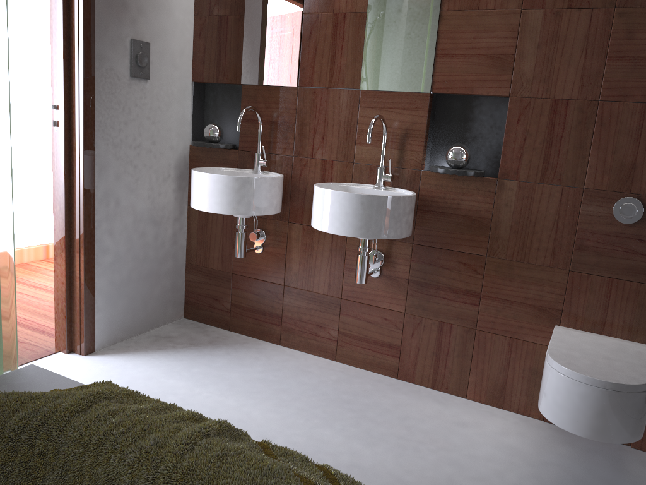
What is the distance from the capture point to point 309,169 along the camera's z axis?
103 inches

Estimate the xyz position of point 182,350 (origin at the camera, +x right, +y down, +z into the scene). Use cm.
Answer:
(-67, 52, 269)

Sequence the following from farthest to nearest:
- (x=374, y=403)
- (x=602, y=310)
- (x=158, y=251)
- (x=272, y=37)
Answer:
(x=158, y=251), (x=272, y=37), (x=374, y=403), (x=602, y=310)

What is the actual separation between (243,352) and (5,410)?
1.66 metres

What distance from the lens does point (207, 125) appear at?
2.79 metres

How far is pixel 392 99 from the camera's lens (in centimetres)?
238

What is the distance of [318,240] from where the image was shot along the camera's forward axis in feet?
8.68

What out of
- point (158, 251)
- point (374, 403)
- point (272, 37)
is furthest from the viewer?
point (158, 251)

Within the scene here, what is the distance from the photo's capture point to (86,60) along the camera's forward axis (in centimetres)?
229

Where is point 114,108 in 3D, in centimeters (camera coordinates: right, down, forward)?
(-92, -59, 246)

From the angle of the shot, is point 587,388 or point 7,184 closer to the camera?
point 7,184

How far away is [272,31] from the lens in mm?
2599

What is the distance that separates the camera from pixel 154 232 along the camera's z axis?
9.20ft

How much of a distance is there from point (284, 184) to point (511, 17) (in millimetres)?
1207

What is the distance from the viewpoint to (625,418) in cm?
166

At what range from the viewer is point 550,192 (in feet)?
7.04

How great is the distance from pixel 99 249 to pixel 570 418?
1998 mm

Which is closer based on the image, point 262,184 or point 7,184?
point 7,184

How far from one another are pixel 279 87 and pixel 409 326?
1.26 metres

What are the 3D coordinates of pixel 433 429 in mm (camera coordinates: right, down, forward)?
(422, 717, 2145)

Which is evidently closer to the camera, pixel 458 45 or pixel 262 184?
pixel 458 45

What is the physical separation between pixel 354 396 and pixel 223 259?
103 cm

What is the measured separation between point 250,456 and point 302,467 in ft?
0.32
